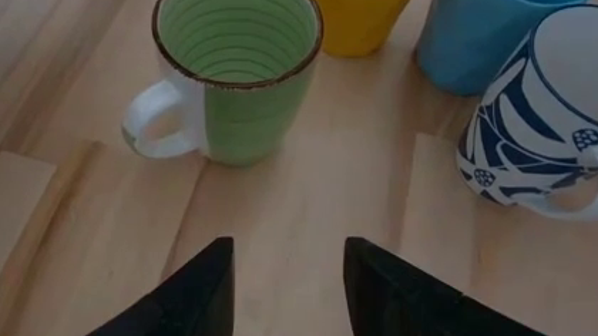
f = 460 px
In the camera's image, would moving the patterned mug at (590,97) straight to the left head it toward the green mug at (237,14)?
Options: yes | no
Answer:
yes
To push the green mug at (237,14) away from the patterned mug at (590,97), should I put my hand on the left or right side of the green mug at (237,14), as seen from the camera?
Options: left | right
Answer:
right
